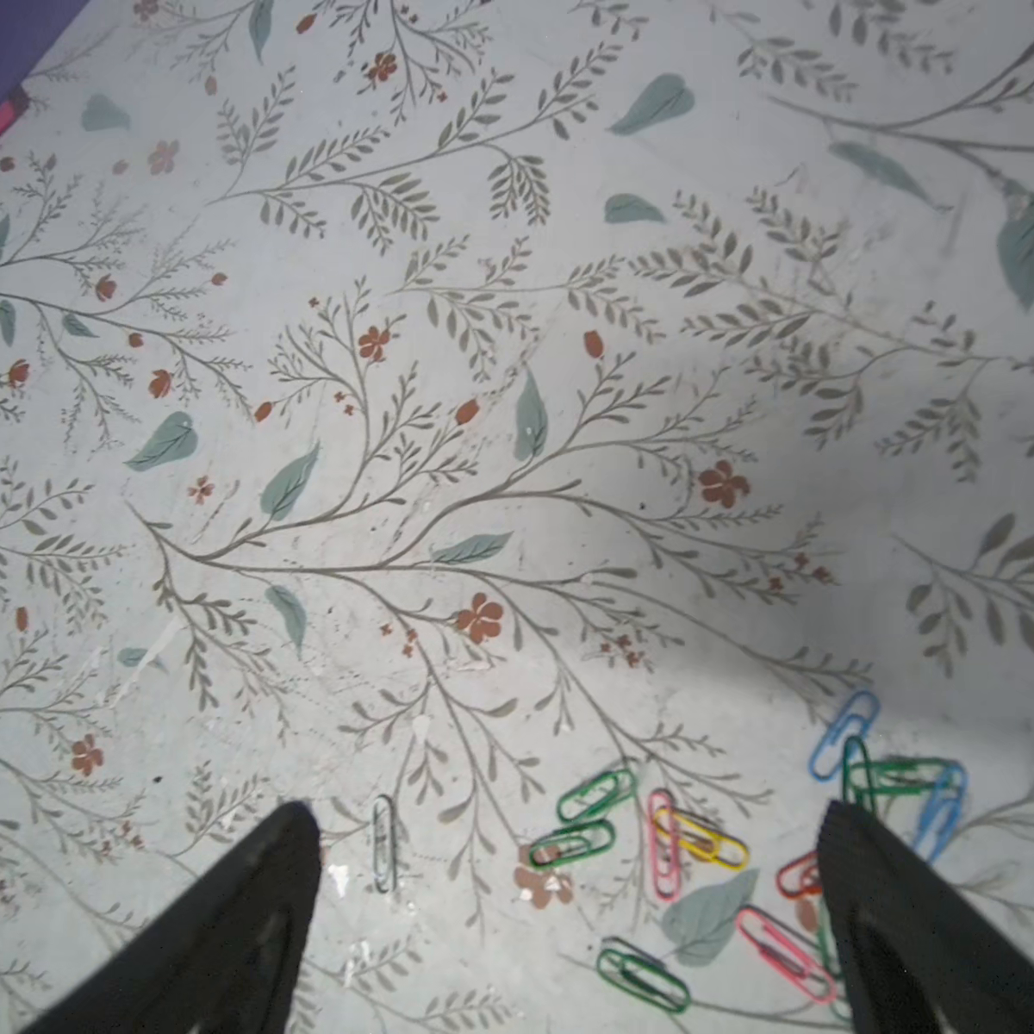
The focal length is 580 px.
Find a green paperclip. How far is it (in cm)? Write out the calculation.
Position in the image: (610, 787)
Endpoints: (559, 819), (634, 776)
Apparent span = √((634 − 559)² + (819 − 776)²) = 86 px
Real span ≈ 2.7 cm
Depth = focal length × real span ÷ apparent span = 580 × 2.7 ÷ 86 = 18.2 cm
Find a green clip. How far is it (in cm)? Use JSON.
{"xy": [627, 971], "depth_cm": 17.0}
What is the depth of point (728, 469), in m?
0.19
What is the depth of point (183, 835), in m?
0.20
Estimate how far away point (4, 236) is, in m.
0.27
